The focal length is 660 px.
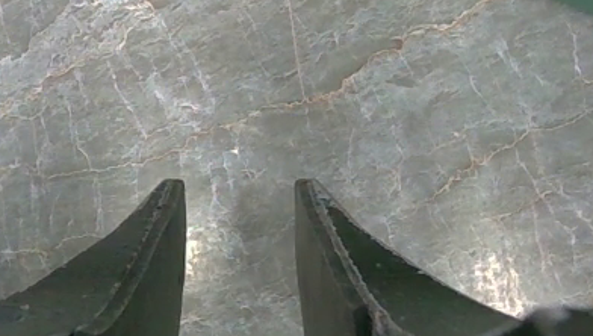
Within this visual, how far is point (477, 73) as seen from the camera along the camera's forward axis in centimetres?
26.7

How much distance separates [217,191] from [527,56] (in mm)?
138

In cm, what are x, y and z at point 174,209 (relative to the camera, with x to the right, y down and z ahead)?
(-2.3, 0.8, 12.4)

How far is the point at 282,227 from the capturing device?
0.276 m

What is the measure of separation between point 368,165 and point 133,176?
4.10 inches

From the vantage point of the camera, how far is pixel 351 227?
11.5 cm

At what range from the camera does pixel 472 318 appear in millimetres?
77

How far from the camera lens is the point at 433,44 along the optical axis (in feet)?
0.891

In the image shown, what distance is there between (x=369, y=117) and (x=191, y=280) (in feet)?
0.336

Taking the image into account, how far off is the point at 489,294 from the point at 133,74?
177 mm

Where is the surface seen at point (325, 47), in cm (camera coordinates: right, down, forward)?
(1.2, -5.2, 28.0)

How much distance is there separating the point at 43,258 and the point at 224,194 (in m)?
0.091

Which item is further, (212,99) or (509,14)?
(212,99)

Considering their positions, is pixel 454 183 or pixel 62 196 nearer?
pixel 454 183

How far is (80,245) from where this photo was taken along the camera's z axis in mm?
293

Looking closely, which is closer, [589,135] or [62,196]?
[589,135]

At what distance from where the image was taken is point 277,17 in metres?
0.285

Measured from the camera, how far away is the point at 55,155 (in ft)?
0.982

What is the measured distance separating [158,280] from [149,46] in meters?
0.213

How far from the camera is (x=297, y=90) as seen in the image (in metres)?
0.281

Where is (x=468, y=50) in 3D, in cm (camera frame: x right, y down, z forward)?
(6.9, -4.8, 26.9)
